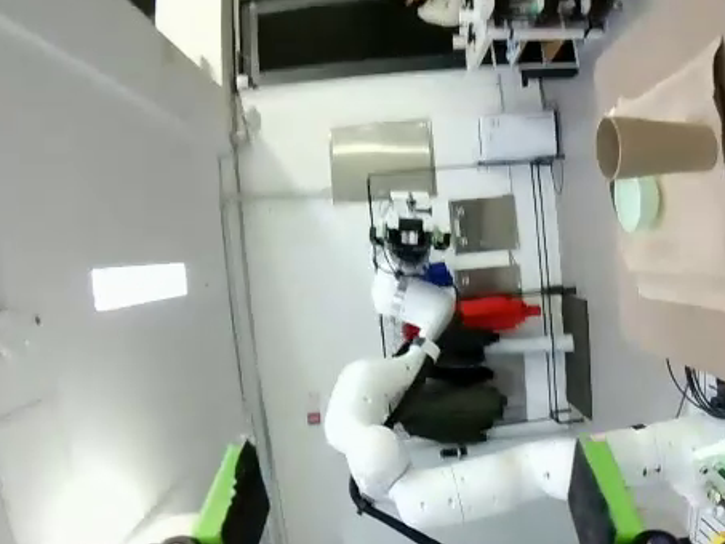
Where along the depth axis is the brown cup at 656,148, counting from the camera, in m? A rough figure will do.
Around 0.67 meters
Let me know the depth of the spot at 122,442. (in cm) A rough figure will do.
Around 228 centimeters
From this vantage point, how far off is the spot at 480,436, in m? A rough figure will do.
Around 4.10 meters
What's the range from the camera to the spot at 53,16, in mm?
Around 1934 millimeters
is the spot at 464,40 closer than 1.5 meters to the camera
No
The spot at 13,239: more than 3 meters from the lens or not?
No
